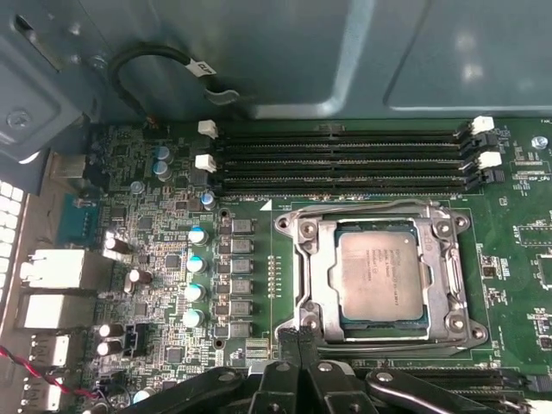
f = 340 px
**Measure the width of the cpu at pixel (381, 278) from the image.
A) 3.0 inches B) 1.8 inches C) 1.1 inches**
B)

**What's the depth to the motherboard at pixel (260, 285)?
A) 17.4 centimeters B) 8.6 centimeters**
A)

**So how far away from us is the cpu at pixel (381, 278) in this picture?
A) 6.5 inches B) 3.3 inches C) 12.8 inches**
A)

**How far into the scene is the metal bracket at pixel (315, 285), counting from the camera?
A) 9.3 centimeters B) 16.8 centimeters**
B)

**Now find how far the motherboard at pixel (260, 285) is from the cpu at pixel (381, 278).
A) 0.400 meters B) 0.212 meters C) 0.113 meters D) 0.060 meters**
D)

